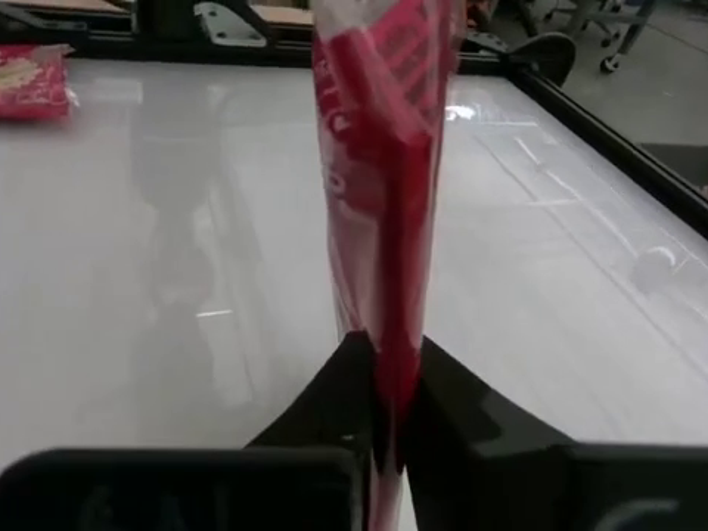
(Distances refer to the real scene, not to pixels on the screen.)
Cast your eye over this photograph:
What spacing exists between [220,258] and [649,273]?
27.4 centimetres

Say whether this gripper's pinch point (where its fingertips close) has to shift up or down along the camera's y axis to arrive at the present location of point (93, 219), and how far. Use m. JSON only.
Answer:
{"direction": "up", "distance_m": 0.045}

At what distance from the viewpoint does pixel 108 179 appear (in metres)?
0.28

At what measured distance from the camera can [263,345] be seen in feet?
0.71

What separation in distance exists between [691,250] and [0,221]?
17.33 inches

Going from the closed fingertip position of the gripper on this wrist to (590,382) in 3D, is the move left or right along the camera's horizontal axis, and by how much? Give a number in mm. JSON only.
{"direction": "right", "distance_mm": 113}

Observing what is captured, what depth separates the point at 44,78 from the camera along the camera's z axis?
0.32m

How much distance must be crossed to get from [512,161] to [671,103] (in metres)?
3.59

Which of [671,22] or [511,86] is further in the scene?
[671,22]

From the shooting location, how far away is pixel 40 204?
249 mm

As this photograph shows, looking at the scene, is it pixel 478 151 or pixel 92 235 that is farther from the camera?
pixel 478 151

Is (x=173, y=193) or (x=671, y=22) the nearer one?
(x=173, y=193)

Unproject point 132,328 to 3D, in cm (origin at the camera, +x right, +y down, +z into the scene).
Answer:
(-9.9, 2.8, 20.7)

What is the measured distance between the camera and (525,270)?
11.70 inches

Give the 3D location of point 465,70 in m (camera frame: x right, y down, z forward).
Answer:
(0.119, -0.211, 0.524)

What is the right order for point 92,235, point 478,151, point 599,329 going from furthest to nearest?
point 478,151
point 599,329
point 92,235

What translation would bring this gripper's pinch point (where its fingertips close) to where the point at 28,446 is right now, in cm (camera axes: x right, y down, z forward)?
(-12.0, 4.5, 5.3)

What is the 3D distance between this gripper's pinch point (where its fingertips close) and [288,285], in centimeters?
14.2

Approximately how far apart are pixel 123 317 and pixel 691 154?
10.496ft

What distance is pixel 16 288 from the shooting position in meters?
0.21

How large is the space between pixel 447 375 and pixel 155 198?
24.1 centimetres

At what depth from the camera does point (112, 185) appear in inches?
10.75

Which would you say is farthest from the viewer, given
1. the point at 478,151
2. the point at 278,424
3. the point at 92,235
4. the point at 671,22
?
the point at 671,22

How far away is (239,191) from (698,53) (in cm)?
524.1

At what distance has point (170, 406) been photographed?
0.18m

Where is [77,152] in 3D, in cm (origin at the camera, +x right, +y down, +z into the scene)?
(-17.3, -7.1, 28.9)

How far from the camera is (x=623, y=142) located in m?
0.43
